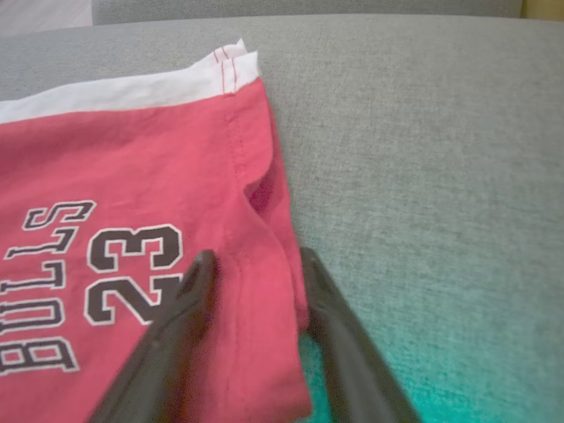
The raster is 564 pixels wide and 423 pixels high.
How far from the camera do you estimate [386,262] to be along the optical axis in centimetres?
9.7

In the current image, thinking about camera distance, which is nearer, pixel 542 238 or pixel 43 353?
pixel 43 353

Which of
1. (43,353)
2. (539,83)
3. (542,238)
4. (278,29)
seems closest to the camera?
(43,353)

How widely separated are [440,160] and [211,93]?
10.1 cm

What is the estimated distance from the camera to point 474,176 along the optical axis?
113mm

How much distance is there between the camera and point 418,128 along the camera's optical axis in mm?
129

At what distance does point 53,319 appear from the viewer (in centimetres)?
8.3

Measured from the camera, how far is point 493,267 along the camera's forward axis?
9.4 centimetres

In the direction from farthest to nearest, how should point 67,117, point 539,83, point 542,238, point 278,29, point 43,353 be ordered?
point 278,29 → point 539,83 → point 67,117 → point 542,238 → point 43,353

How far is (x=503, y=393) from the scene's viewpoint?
0.076 meters

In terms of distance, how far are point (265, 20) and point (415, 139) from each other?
0.475 feet

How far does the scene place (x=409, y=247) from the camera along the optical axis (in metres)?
0.100

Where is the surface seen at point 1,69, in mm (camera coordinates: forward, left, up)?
(221, 234, 121)

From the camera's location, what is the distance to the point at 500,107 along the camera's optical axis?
5.25 inches

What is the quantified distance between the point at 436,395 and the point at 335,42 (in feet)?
0.588

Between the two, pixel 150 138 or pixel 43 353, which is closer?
pixel 43 353

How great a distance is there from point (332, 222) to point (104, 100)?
0.387 feet

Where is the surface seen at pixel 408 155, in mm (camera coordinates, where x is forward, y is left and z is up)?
(121, -49, 22)

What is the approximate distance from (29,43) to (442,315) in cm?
37.0

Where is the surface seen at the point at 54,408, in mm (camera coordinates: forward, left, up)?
(70, 65, -56)

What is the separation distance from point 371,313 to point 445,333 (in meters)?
0.021

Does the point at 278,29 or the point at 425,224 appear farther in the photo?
the point at 278,29

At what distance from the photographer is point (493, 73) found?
0.148 meters
